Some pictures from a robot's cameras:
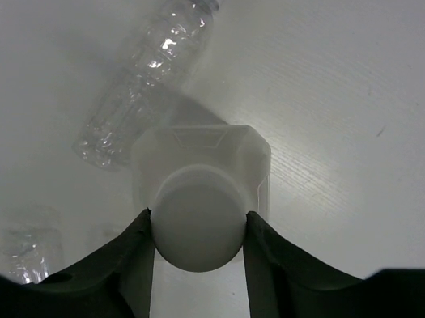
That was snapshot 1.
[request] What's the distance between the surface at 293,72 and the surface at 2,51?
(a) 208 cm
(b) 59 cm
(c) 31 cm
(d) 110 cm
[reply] (c) 31 cm
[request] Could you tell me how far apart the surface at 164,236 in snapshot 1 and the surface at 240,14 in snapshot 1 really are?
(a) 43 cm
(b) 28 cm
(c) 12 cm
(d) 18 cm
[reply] (b) 28 cm
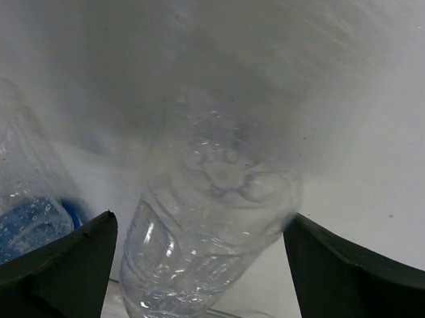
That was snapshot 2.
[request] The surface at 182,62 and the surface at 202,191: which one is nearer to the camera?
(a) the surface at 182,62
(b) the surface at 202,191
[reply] (a) the surface at 182,62
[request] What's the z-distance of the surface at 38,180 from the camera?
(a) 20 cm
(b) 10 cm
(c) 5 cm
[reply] (a) 20 cm
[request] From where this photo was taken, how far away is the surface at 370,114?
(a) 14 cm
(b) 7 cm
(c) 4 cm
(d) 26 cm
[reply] (a) 14 cm
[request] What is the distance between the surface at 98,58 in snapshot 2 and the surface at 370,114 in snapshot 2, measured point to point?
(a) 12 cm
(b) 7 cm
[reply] (a) 12 cm
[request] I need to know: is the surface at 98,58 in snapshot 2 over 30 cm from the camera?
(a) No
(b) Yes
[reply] (a) No
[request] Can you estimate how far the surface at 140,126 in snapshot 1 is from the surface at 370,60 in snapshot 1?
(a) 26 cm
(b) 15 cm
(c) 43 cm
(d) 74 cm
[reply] (a) 26 cm
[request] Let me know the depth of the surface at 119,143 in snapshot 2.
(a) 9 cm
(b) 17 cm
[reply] (b) 17 cm
